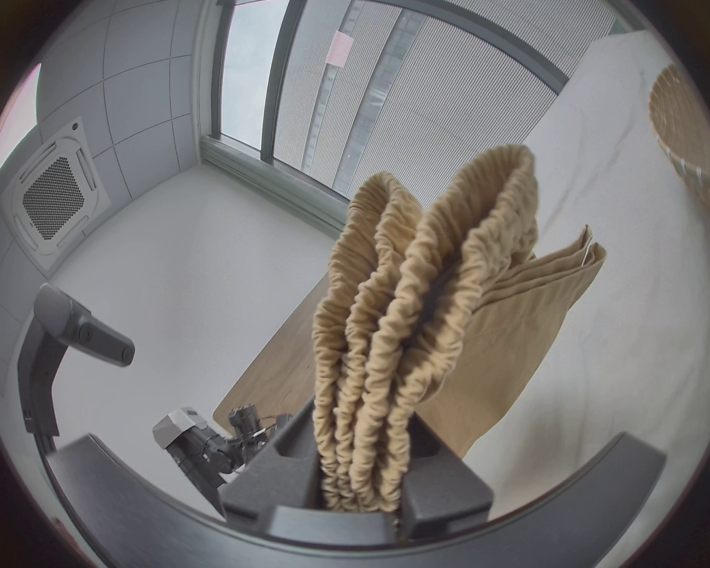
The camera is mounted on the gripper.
What is the distance between the camera and point x=272, y=392? -> Around 80.4 centimeters
What is the true 3D distance from point x=272, y=392 to point x=261, y=377? -> Around 9.6 centimeters
point x=257, y=284 or point x=317, y=181 nearer to camera -> Point x=257, y=284
Checking: how far is point x=317, y=181 from point x=213, y=377? -> Around 150.6 centimeters
How far is point x=257, y=284 away from point x=234, y=279? -> Around 14.8 centimeters
Estimate depth: point x=305, y=315. -> Around 108.1 centimeters
